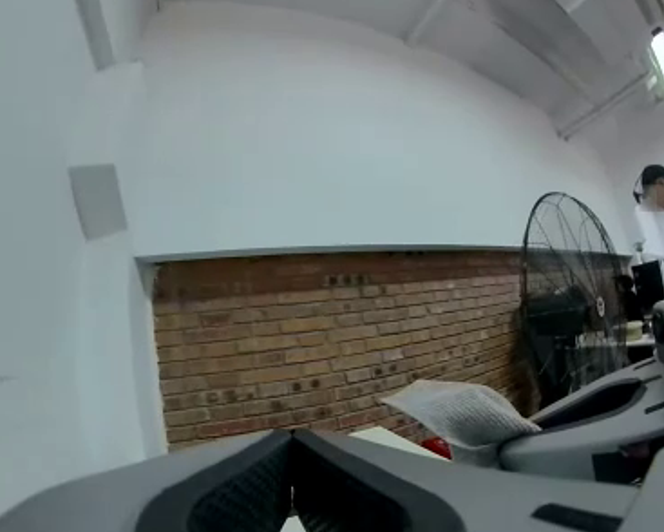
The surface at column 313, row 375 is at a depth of 103 cm.
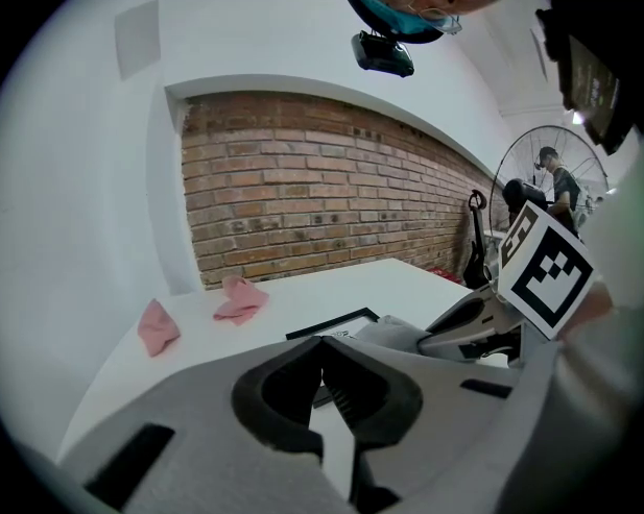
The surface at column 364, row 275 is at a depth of 44 cm.
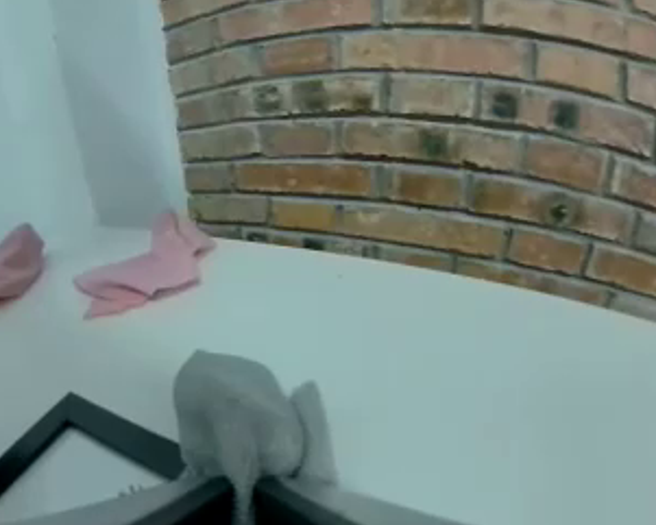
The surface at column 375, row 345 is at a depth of 20 cm.
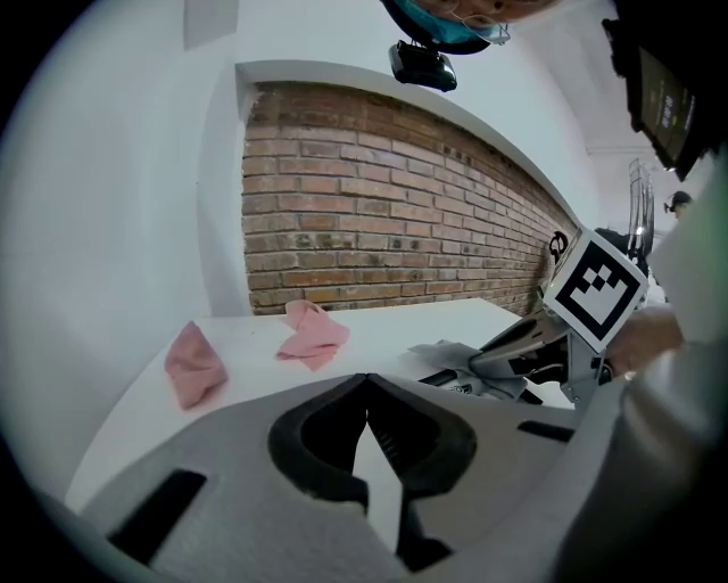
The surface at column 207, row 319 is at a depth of 29 cm.
